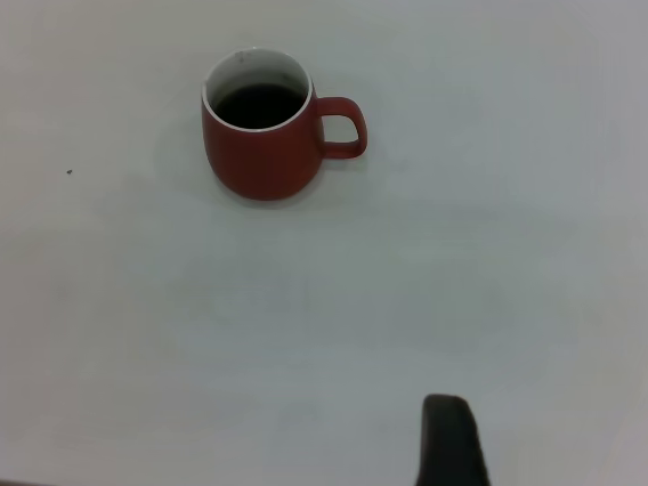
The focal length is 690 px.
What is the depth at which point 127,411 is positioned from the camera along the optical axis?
47.1 centimetres

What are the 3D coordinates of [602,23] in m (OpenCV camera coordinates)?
(0.268, -0.211, 0.673)

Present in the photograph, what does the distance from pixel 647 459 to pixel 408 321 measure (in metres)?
0.182

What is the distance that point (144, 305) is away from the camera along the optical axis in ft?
1.675

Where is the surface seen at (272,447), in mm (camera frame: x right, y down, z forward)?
(-34, 136, 461)

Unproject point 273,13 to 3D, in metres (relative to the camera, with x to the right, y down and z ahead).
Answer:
(-0.048, -0.219, 0.668)

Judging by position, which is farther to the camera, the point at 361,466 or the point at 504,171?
the point at 504,171

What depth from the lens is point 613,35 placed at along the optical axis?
2.179ft

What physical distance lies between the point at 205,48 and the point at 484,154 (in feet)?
0.885

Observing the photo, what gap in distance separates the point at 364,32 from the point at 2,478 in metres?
0.475

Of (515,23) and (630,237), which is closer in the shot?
(630,237)

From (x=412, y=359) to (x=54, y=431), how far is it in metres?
0.247

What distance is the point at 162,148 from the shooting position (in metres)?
0.583

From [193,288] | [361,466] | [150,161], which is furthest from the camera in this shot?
[150,161]

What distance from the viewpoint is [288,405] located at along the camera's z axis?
0.475 meters

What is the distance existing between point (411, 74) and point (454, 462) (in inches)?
22.28

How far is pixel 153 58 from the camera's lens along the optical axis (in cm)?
63.3

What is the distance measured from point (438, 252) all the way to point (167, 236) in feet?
0.693

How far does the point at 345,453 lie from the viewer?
460 mm

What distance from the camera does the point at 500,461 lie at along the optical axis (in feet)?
1.508

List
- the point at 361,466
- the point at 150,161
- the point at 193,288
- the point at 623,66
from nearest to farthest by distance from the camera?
the point at 361,466 < the point at 193,288 < the point at 150,161 < the point at 623,66

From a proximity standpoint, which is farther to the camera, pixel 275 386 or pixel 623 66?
pixel 623 66

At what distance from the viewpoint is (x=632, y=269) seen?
1.758 ft
